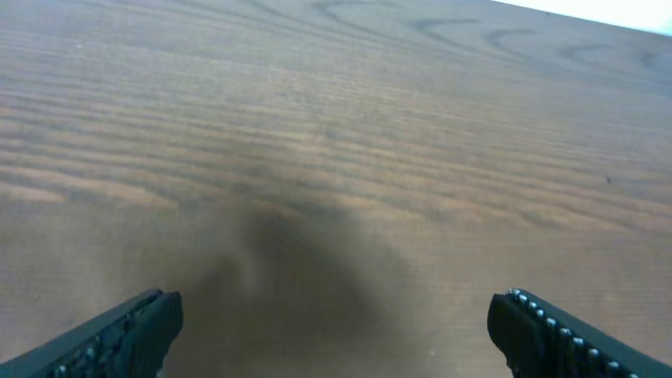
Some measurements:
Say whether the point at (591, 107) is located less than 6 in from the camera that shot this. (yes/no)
no
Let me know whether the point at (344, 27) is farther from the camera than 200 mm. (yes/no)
yes
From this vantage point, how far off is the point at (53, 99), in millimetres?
roughly 227 mm
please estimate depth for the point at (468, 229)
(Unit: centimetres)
roughly 24.1 cm
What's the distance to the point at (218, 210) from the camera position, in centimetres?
roughly 20.9 cm
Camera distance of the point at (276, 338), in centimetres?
roughly 17.6 cm
